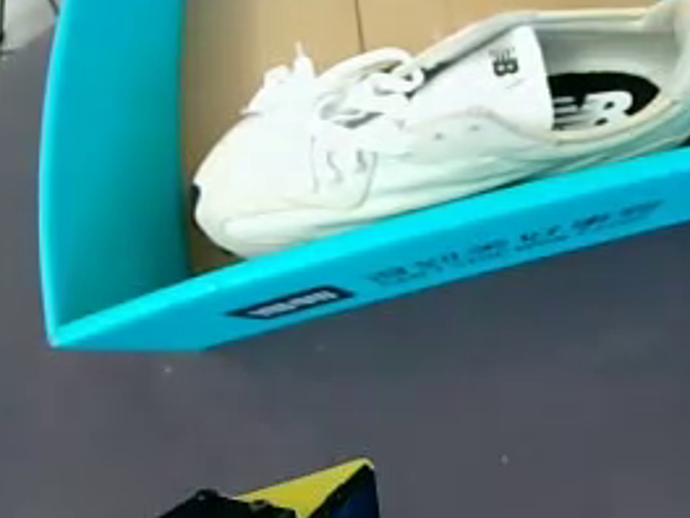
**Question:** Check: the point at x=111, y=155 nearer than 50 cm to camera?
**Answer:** Yes

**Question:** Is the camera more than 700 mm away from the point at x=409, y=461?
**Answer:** No

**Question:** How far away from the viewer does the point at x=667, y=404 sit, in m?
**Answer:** 0.272

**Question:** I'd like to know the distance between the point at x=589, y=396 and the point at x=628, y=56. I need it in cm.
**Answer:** 19.5

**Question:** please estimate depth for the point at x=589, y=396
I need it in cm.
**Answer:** 28.8

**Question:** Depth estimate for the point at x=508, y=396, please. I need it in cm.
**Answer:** 30.2

